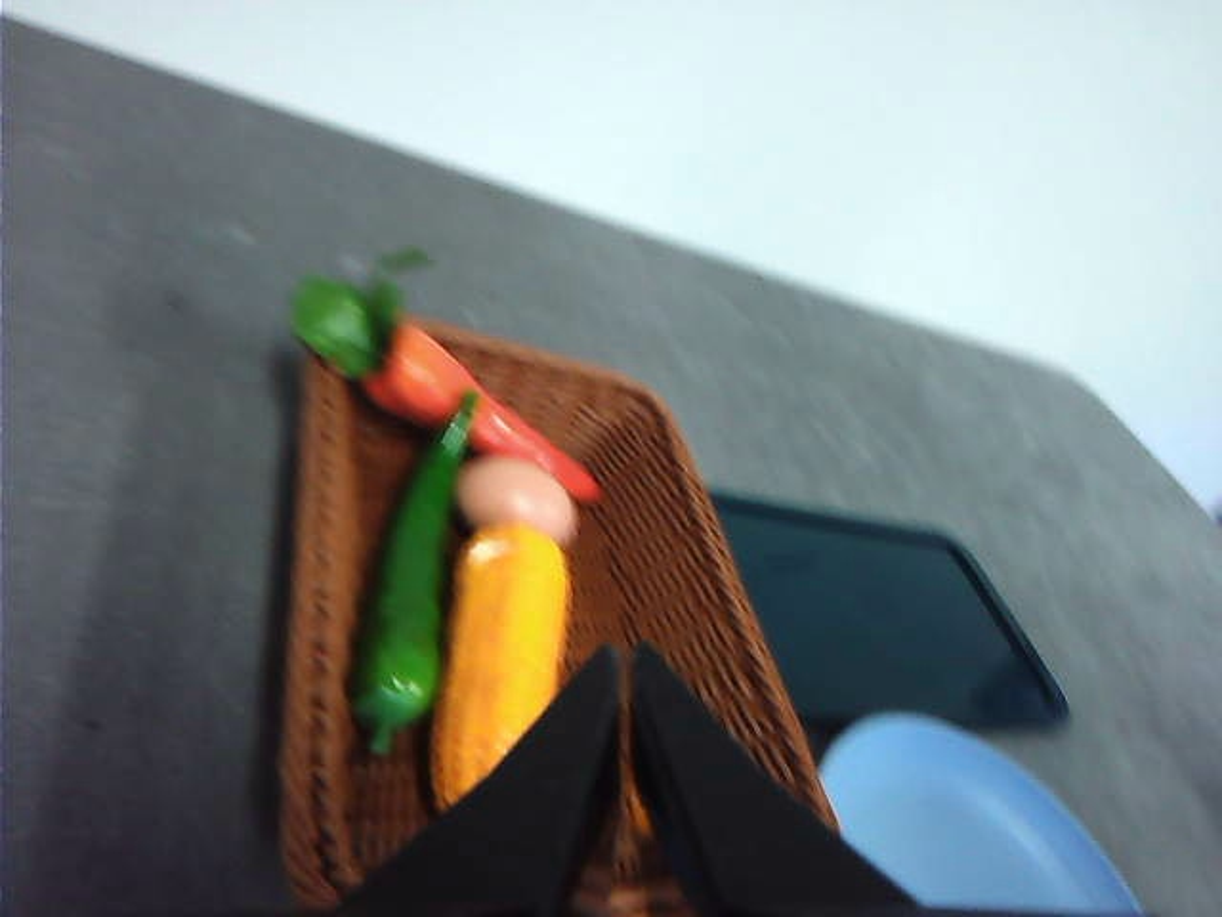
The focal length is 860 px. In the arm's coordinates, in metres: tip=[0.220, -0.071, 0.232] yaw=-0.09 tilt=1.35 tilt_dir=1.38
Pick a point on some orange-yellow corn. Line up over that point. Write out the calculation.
Orange-yellow corn: at (499, 656)
Spot straight below the gripper: below the picture
Gap right in the picture ≈ 0.018 m
Gap up in the picture ≈ 0.143 m
Picture right, in the arm's axes = (cos(yaw), sin(yaw)) = (cos(-0.09), sin(-0.09)) = (0.996, -0.090)
Picture up, in the arm's axes = (-sin(yaw), cos(yaw)) = (0.090, 0.996)
Move = gap right * picture right + gap up * picture up = 0.018 * (0.996, -0.090) + 0.143 * (0.090, 0.996) = (0.031, 0.141) m
New position = tip + move = (0.220, -0.071) + (0.031, 0.141) = (0.251, 0.070) m
Distance to move = sqrt(0.031^2 + 0.141^2) = 0.144 m
Lined up to begin with (within 0.02 m)? 0.144 >= 0.02, so no
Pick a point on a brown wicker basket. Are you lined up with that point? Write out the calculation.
Brown wicker basket: at (667, 514)
Spot straight below the gripper: below the picture
Gap right in the picture ≈ 0.096 m
Gap up in the picture ≈ 0.273 m
Picture right, in the arm's axes = (cos(yaw), sin(yaw)) = (cos(-0.09), sin(-0.09)) = (0.996, -0.090)
Picture up, in the arm's axes = (-sin(yaw), cos(yaw)) = (0.090, 0.996)
Move = gap right * picture right + gap up * picture up = 0.096 * (0.996, -0.090) + 0.273 * (0.090, 0.996) = (0.120, 0.263) m
New position = tip + move = (0.220, -0.071) + (0.120, 0.263) = (0.340, 0.192) m
Distance to move = sqrt(0.120^2 + 0.263^2) = 0.289 m
Lined up (within 0.02 m)? 0.289 >= 0.02, so no
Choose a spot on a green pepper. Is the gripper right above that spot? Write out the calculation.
Green pepper: at (409, 600)
Spot straight below the gripper: below the picture
Gap right in the picture ≈ -0.018 m
Gap up in the picture ≈ 0.166 m
Picture right, in the arm's axes = (cos(yaw), sin(yaw)) = (cos(-0.09), sin(-0.09)) = (0.996, -0.090)
Picture up, in the arm's axes = (-sin(yaw), cos(yaw)) = (0.090, 0.996)
Move = gap right * picture right + gap up * picture up = -0.018 * (0.996, -0.090) + 0.166 * (0.090, 0.996) = (-0.003, 0.167) m
New position = tip + move = (0.220, -0.071) + (-0.003, 0.167) = (0.217, 0.096) m
Distance to move = sqrt((-0.003)^2 + 0.167^2) = 0.167 m
Lined up (within 0.02 m)? 0.167 >= 0.02, so no
